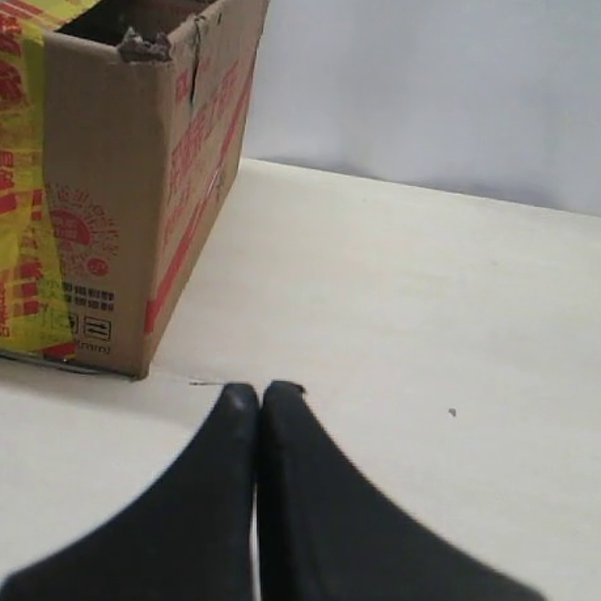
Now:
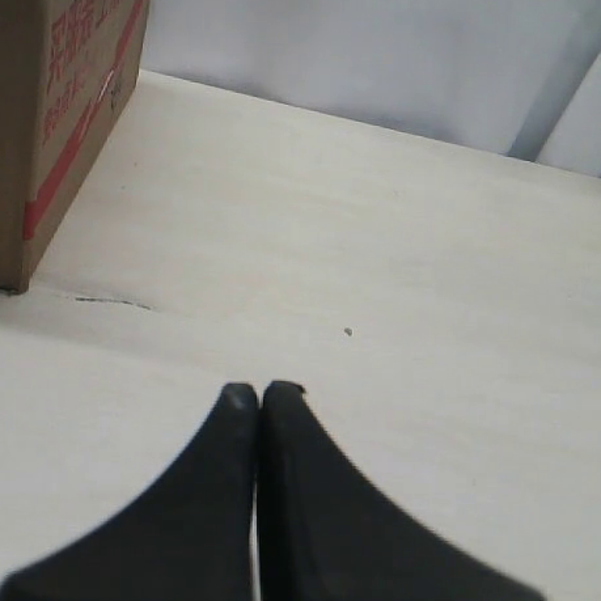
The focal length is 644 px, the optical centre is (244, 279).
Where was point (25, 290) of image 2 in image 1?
[145, 375]
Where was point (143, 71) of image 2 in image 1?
[243, 160]
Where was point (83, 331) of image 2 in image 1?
[197, 415]
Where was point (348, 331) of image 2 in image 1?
[453, 412]
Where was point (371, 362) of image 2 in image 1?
[477, 444]
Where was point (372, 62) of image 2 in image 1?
[464, 136]
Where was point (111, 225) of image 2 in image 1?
[219, 311]
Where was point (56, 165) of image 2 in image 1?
[172, 263]
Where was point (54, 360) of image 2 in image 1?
[172, 444]
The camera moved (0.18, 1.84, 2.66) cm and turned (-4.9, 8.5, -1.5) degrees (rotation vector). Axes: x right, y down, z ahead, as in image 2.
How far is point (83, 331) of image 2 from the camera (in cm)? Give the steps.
Same point in image 1: (197, 415)
Lens distortion: small
Corrected for the turn = (197, 415) rotated by (4.9, -8.5, 1.5) degrees = (98, 358)
Shift in y = 358 − 331 = 27 px
Pixels from centre = 358 − 279 = 79 px
Depth = (focal length × move down − pixels from centre × move ahead) / shift = (644 × 1.84 − 79 × 2.66) / 27 = (1184.96 − 210.14) / 27 = 974.82 / 27 = 36.1 cm
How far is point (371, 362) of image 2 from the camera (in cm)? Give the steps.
Same point in image 1: (477, 444)
Lens distortion: small
Corrected for the turn = (477, 444) rotated by (4.9, -8.5, 1.5) degrees = (367, 385)
Shift in y = 385 − 362 = 23 px
Pixels from centre = 385 − 279 = 106 px
Depth = (focal length × move down − pixels from centre × move ahead) / shift = (644 × 1.84 − 106 × 2.66) / 23 = (1184.96 − 281.96) / 23 = 903 / 23 = 39.3 cm
